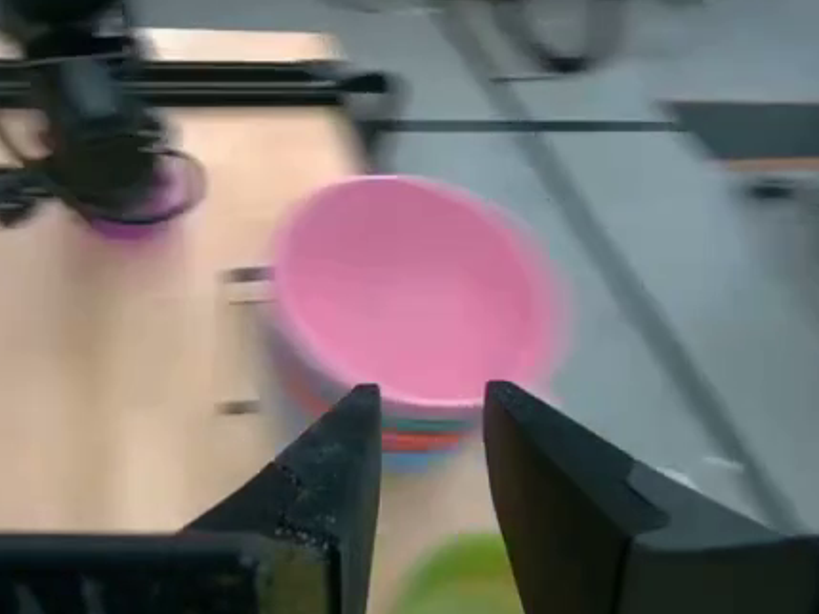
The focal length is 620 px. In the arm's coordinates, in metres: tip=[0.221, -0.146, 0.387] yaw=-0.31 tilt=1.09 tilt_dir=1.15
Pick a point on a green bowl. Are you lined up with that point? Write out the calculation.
Green bowl: at (457, 603)
Spot straight below the gripper: below the image
Offset right in the image ≈ 0.087 m
Offset up in the image ≈ 0.034 m
Image right, in the arm's axes = (cos(yaw), sin(yaw)) = (cos(-0.31), sin(-0.31)) = (0.952, -0.305)
Image up, in the arm's axes = (-sin(yaw), cos(yaw)) = (0.305, 0.952)
Move = offset right · image right + offset up · image up = 0.087 · (0.952, -0.305) + 0.034 · (0.305, 0.952) = (0.093, 0.006) m
New position = tip + move = (0.221, -0.146) + (0.093, 0.006) = (0.314, -0.140) m
Distance to move = √(0.093² + 0.006²) = 0.093 m
Lined up (within 0.02 m)? 0.093 ≥ 0.02, so no
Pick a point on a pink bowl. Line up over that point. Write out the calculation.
Pink bowl: at (415, 300)
Spot straight below the gripper: below the image
Offset right in the image ≈ 0.052 m
Offset up in the image ≈ 0.182 m
Image right, in the arm's axes = (cos(yaw), sin(yaw)) = (cos(-0.31), sin(-0.31)) = (0.952, -0.305)
Image up, in the arm's axes = (-sin(yaw), cos(yaw)) = (0.305, 0.952)
Move = offset right · image right + offset up · image up = 0.052 · (0.952, -0.305) + 0.182 · (0.305, 0.952) = (0.105, 0.157) m
New position = tip + move = (0.221, -0.146) + (0.105, 0.157) = (0.326, 0.011) m
Distance to move = √(0.105² + 0.157²) = 0.189 m
Lined up before the move (within 0.02 m)? 0.189 ≥ 0.02, so no
